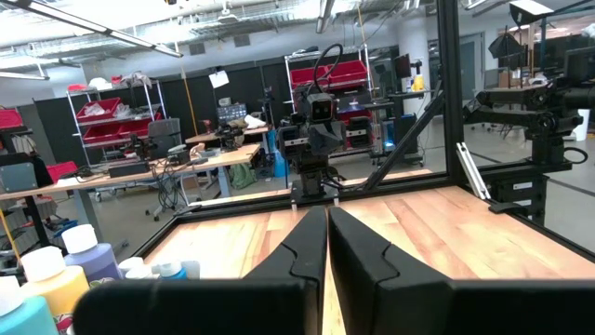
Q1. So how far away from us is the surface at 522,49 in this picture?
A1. It's about 4.43 meters away.

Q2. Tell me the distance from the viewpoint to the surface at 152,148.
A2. I'd say 2.90 meters.

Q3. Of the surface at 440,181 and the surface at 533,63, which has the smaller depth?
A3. The nearer one is the surface at 440,181.

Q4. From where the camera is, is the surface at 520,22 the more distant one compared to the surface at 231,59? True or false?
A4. False

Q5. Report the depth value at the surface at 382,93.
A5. It's roughly 4.53 meters from the lens.

